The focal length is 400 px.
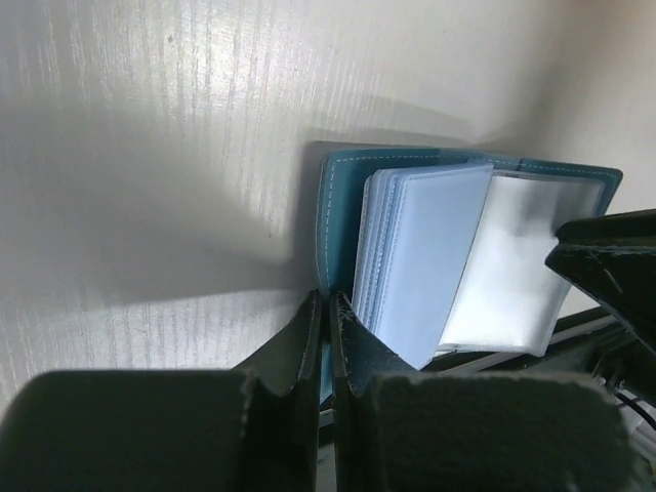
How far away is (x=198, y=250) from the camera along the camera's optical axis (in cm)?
12.2

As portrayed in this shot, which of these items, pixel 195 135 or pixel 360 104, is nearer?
pixel 195 135

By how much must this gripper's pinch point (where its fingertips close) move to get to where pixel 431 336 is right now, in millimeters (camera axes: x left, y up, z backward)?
(-45, -20, -26)

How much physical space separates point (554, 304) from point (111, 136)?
20.0 centimetres

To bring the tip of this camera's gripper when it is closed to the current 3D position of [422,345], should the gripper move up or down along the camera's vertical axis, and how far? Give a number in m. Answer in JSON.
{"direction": "down", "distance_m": 0.023}

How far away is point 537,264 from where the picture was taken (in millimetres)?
188

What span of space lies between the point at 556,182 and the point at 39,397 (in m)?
0.189

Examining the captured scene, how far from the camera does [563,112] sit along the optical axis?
188mm

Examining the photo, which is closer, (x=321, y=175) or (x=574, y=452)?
(x=574, y=452)

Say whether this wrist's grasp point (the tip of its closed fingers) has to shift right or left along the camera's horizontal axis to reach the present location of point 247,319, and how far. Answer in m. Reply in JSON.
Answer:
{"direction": "left", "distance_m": 0.028}

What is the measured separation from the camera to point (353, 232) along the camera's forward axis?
0.446 feet

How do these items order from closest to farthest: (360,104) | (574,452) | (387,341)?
(574,452) → (360,104) → (387,341)

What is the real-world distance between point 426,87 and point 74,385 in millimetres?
138

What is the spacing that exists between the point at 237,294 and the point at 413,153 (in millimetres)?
78

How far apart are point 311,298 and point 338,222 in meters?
0.026

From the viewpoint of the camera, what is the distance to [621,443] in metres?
0.030

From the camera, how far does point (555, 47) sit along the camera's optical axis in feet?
0.541

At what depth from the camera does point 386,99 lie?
5.24 inches

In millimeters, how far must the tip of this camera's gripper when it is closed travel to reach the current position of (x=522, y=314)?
108

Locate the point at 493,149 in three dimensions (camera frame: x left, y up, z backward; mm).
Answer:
(-70, 45, -173)

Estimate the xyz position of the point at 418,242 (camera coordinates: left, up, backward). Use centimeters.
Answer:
(-3.0, 0.3, -14.0)

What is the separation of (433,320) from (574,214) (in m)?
0.081

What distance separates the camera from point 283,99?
0.377 ft

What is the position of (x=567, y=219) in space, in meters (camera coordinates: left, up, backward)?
(-0.107, 0.015, -0.180)

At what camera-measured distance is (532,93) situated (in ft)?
0.559

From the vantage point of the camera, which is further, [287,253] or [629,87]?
[629,87]

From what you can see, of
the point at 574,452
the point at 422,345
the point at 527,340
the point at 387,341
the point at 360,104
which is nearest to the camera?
the point at 574,452
